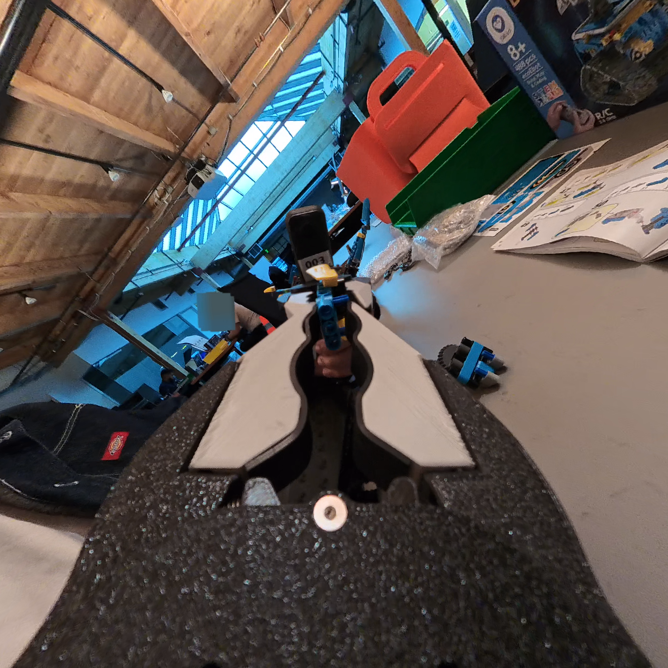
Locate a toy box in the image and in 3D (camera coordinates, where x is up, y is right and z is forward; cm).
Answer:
(542,61), at (36.9, 28.2, 38.0)

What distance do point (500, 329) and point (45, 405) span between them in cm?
59.0

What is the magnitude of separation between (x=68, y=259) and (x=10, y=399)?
2.79 meters

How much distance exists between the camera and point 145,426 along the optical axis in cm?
41.2

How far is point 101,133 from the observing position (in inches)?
131.35

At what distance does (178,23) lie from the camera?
2718 mm

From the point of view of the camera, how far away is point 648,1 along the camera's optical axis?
26.4 cm

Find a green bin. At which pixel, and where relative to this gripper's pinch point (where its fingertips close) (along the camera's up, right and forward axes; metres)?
(470, 173), offset (0.272, 0.245, 0.351)

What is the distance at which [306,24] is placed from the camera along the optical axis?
4067mm

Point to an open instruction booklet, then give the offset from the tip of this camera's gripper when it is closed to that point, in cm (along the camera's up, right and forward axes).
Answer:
[596,216], offset (8.0, 21.4, 7.6)

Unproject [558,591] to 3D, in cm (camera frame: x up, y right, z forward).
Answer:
(-4.2, 3.6, 4.5)

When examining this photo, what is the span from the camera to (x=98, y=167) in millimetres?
3686

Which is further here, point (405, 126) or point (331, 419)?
point (405, 126)

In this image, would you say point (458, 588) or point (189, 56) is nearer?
point (458, 588)

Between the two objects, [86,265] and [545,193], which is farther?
[86,265]

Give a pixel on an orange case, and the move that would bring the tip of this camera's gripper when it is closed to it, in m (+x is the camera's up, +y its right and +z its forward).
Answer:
[408, 137], offset (0.447, 0.176, 0.507)

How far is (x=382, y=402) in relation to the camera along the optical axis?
7.9 cm

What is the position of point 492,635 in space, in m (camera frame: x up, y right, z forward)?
(-0.041, 0.022, 0.039)

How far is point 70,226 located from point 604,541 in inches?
229.99

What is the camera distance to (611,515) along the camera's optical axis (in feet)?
0.40

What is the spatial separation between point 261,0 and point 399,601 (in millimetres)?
5791
